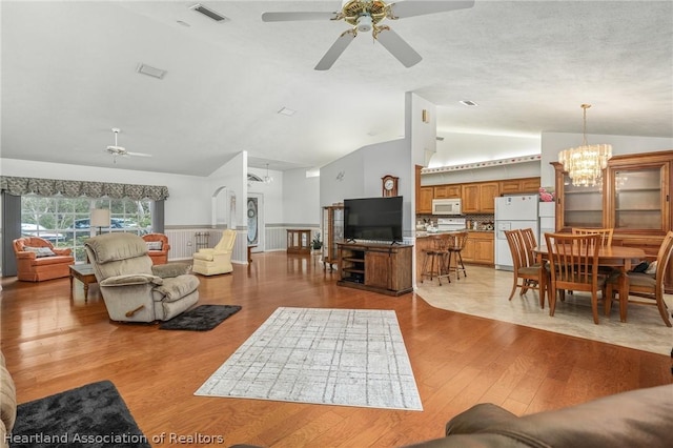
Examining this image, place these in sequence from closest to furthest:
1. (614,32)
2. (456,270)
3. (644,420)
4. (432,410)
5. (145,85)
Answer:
1. (644,420)
2. (432,410)
3. (614,32)
4. (145,85)
5. (456,270)

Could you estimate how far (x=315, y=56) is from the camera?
13.0 ft

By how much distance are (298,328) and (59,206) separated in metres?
7.38

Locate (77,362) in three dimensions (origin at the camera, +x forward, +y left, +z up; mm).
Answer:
(2701, 2176, -1161)

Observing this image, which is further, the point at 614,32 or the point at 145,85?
the point at 145,85

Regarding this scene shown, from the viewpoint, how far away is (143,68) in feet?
14.8

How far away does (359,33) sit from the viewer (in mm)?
3229

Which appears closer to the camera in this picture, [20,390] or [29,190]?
[20,390]

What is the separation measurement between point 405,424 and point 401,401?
0.22 metres

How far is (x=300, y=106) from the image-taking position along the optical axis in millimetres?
6379

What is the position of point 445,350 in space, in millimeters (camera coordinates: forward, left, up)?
(2879, -974, -1134)

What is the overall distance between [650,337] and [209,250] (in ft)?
22.8

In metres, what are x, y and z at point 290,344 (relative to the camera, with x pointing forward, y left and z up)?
(3.02, 0.43, -1.13)

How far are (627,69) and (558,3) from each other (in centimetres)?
137

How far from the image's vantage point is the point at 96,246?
3785 mm

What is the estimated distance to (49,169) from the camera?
23.5 ft

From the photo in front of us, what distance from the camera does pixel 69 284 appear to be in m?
5.73

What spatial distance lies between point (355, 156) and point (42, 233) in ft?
23.9

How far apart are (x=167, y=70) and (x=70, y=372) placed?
13.2 ft

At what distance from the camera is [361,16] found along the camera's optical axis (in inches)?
85.1

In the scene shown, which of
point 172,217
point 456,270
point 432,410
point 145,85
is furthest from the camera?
point 172,217

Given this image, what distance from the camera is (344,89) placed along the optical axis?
536 centimetres

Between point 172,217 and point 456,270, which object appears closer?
point 456,270
